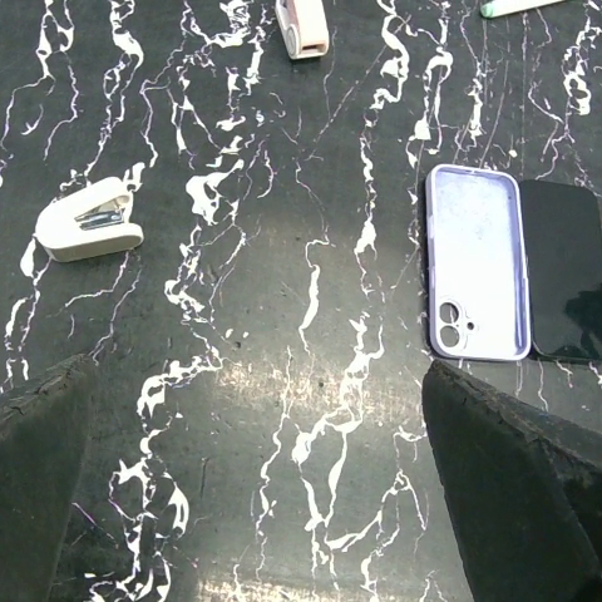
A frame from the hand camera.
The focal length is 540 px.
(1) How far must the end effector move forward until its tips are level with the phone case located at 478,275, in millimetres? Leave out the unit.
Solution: 198
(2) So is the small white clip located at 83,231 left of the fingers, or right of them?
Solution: left
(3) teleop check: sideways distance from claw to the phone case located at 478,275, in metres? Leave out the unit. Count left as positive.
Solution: -0.162
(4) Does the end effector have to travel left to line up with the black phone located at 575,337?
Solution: no
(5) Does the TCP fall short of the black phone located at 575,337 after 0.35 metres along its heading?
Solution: no
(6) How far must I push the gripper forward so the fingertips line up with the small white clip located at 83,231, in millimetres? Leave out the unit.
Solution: 181
